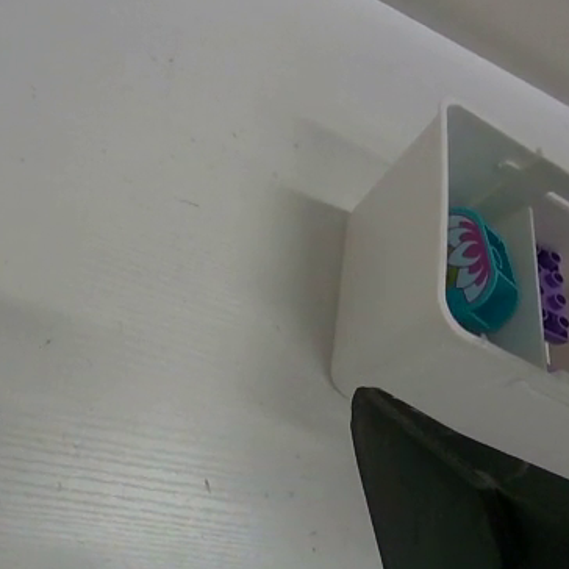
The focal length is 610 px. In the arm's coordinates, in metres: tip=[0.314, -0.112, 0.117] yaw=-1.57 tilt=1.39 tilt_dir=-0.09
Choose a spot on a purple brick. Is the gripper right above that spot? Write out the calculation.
Purple brick: pixel (554, 297)
Spot straight below the gripper: (68, 495)
Error right in the image: about 0.256 m
Error up in the image: about 0.123 m
Image right, in the arm's axes = (cos(yaw), sin(yaw)) = (cos(-1.57), sin(-1.57)) = (0.001, -1.000)
Image up, in the arm's axes = (-sin(yaw), cos(yaw)) = (1.000, 0.001)
Move = error right * image right + error up * image up = 0.256 * (0.001, -1.000) + 0.123 * (1.000, 0.001) = (0.123, -0.256) m
Goal = tip + move = (0.314, -0.112) + (0.123, -0.256) = (0.437, -0.368) m
Distance to move = sqrt(0.123^2 + (-0.256)^2) = 0.284 m
Lined up (within 0.02 m)? 0.284 >= 0.02, so no
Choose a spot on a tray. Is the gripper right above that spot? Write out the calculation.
Tray: pixel (388, 310)
Spot straight below the gripper: (68, 495)
Error right in the image: about 0.127 m
Error up in the image: about 0.084 m
Image right, in the arm's axes = (cos(yaw), sin(yaw)) = (cos(-1.57), sin(-1.57)) = (0.001, -1.000)
Image up, in the arm's axes = (-sin(yaw), cos(yaw)) = (1.000, 0.001)
Move = error right * image right + error up * image up = 0.127 * (0.001, -1.000) + 0.084 * (1.000, 0.001) = (0.084, -0.127) m
Goal = tip + move = (0.314, -0.112) + (0.084, -0.127) = (0.398, -0.239) m
Distance to move = sqrt(0.084^2 + (-0.127)^2) = 0.152 m
Lined up (within 0.02 m)? 0.152 >= 0.02, so no
